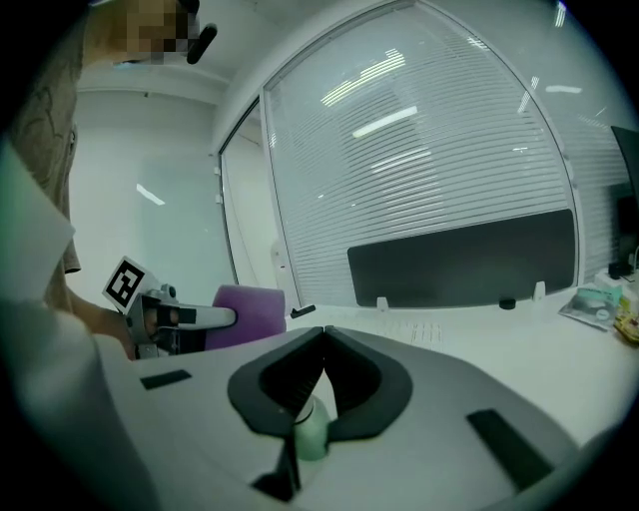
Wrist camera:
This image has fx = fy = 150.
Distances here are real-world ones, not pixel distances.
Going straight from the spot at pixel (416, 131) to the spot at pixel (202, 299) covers 75.5 inches.
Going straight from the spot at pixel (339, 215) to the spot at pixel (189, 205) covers 60.9 inches.
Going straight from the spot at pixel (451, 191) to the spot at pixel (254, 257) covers 80.9 inches.
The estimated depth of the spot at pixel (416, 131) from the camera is 15.2 inches.
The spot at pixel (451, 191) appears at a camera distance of 14.5 inches.
